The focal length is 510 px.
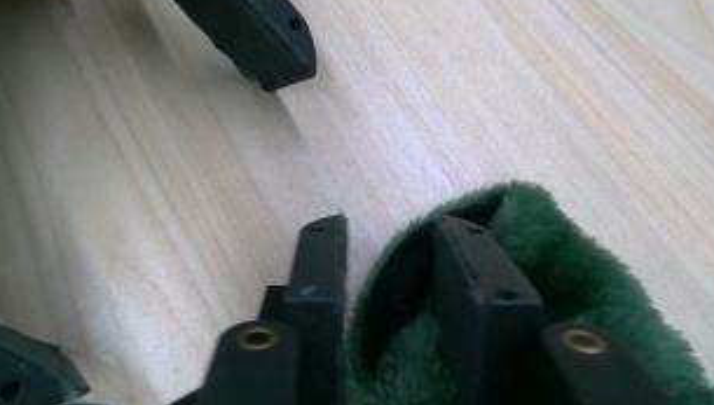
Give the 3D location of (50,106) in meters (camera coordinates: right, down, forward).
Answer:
(-0.080, -0.025, 0.131)

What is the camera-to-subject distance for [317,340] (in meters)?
0.068

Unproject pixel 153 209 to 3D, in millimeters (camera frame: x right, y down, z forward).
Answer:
(-49, 2, 121)

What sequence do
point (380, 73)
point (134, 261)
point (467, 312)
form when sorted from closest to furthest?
1. point (467, 312)
2. point (134, 261)
3. point (380, 73)

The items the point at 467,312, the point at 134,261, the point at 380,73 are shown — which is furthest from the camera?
the point at 380,73

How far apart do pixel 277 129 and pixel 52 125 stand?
0.058 meters

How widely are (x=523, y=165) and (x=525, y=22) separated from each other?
47mm

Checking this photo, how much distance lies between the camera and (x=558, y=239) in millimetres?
88

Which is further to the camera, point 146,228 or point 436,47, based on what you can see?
point 436,47

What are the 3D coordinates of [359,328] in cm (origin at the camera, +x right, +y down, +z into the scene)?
(0.0, 2.2, 8.9)

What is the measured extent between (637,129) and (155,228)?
0.125 metres

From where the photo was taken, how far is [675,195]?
0.129m

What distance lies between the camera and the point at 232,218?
12.1 centimetres

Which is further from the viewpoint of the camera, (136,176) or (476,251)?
(136,176)

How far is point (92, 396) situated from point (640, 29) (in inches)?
6.74

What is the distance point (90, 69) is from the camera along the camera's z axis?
13.6cm

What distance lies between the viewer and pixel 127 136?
128 mm

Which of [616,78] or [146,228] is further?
[616,78]

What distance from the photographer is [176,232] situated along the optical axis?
0.119 metres

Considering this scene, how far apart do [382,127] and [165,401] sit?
8.2 centimetres

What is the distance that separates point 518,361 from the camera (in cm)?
6.9

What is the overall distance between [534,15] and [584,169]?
5.1cm

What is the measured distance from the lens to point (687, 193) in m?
0.130
